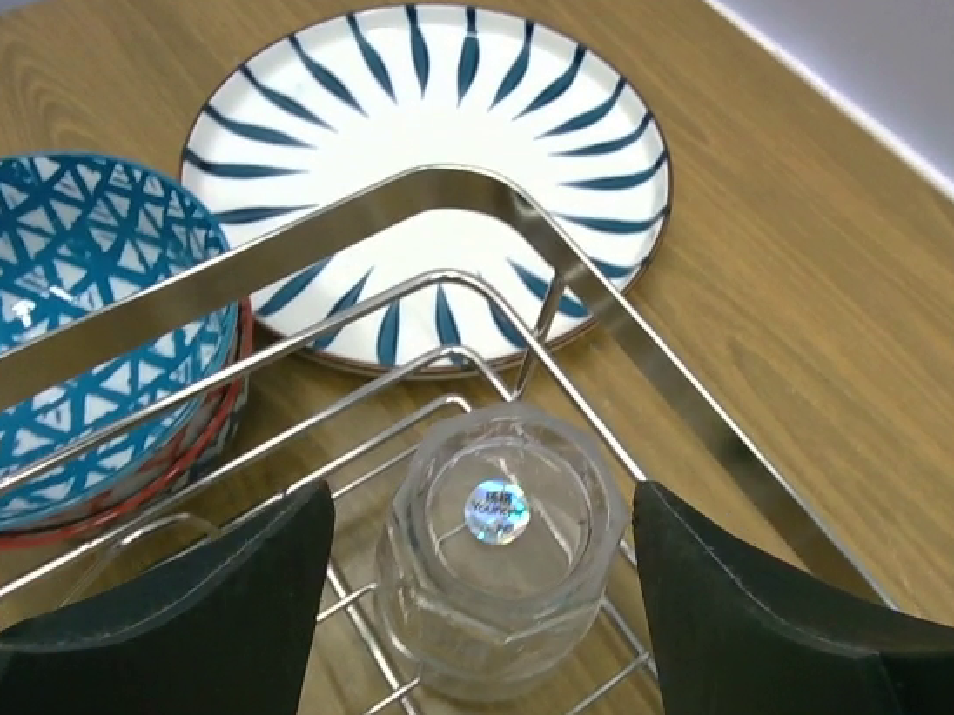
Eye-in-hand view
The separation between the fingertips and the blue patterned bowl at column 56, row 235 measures 17.7 centimetres.
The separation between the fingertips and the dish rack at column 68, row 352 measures 8.7 centimetres.
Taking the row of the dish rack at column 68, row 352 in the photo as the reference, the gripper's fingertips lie below it.
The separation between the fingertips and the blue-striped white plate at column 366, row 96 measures 23.9 centimetres.
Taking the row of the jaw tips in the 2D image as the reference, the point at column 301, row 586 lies below it.
